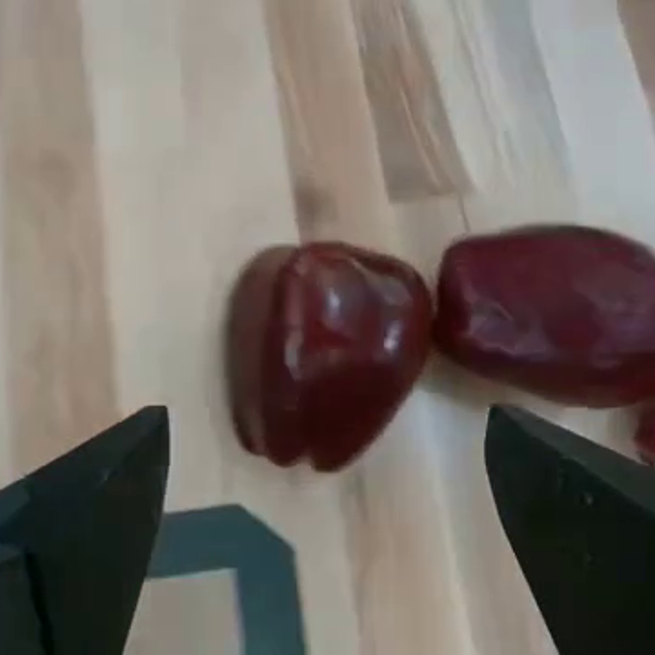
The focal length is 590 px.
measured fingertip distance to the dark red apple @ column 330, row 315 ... 0.086 m
